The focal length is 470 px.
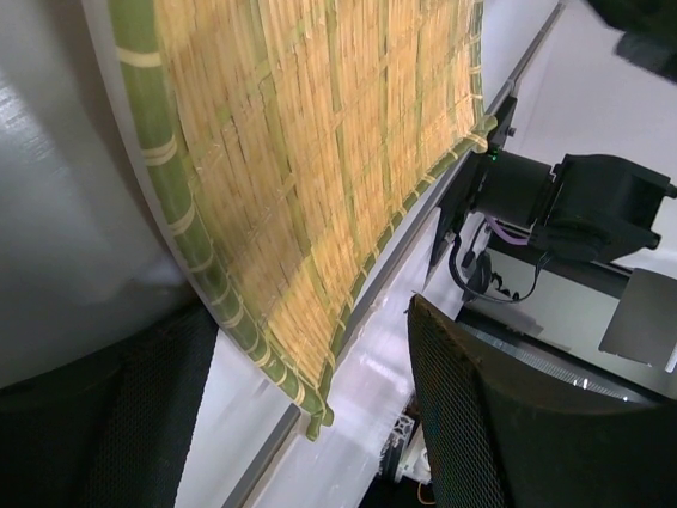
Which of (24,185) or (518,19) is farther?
(518,19)

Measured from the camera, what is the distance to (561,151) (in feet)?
2.377

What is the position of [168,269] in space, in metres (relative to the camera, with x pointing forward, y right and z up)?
(0.120, -0.044, -0.004)

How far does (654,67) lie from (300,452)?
28.0cm

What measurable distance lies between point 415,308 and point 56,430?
0.309 feet

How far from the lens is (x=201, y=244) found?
4.85 inches

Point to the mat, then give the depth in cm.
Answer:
[302,136], 15.2 cm

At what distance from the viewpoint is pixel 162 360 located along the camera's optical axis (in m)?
0.105

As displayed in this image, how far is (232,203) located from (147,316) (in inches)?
1.49

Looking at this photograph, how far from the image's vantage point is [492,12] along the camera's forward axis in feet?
0.977

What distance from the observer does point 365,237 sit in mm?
237

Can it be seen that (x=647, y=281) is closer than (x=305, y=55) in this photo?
No

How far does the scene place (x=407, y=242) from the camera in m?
0.340

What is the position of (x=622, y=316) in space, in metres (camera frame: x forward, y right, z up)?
(0.984, 0.589, -0.129)

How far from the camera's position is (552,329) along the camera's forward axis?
174.88 inches

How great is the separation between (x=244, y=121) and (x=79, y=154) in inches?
1.87

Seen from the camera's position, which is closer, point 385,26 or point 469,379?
point 469,379

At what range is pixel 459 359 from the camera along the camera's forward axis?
0.093m
